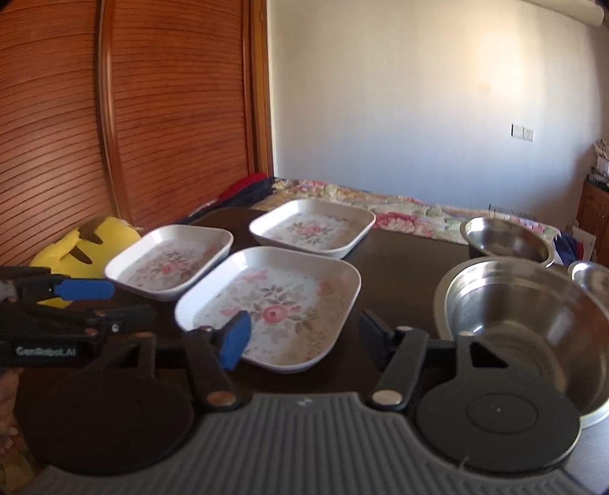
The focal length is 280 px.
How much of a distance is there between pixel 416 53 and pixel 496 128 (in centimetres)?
74.4

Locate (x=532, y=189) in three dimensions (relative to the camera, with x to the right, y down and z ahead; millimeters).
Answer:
(1590, -434, 1490)

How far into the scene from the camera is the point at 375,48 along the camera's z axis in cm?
156.0

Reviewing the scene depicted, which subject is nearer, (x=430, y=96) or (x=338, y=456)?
(x=338, y=456)

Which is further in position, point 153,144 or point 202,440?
point 153,144

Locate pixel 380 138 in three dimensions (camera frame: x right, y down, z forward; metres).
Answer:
(0.521, -0.812, 1.870)

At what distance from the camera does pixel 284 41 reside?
5.862ft

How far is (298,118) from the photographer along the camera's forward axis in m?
2.068

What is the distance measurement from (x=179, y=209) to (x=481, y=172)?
1855 millimetres

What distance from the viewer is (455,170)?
5.662 feet

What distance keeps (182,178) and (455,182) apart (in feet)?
5.679

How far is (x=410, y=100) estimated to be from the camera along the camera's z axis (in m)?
1.649

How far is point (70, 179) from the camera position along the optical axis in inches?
22.20

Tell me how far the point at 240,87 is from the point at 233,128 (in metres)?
0.197

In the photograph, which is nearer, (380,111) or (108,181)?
(108,181)

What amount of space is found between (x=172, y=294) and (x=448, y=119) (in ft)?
6.441

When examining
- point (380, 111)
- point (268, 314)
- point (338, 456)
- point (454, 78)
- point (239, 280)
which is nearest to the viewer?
point (338, 456)

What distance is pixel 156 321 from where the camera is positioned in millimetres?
243

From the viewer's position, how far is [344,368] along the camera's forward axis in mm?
197

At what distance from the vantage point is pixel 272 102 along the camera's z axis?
2.087 metres

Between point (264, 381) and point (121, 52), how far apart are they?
937mm

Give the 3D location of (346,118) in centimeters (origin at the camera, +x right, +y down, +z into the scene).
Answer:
(28.4, -98.0, 190.9)

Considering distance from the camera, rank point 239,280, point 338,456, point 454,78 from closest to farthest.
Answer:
point 338,456 → point 239,280 → point 454,78
